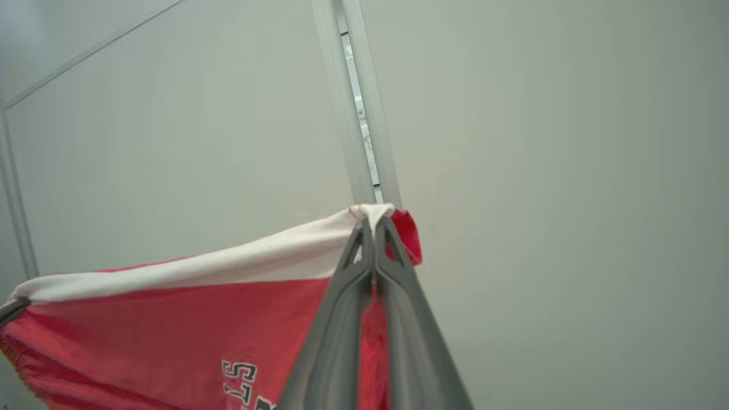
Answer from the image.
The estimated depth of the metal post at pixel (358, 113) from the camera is forty-nine centimetres.
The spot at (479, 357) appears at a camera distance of forty-six centimetres.
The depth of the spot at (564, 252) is forty-two centimetres.
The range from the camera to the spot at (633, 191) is thirty-nine centimetres.
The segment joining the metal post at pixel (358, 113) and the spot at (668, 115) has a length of forty-six centimetres.
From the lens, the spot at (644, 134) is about thirty-nine centimetres away.
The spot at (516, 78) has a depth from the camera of forty-three centimetres.
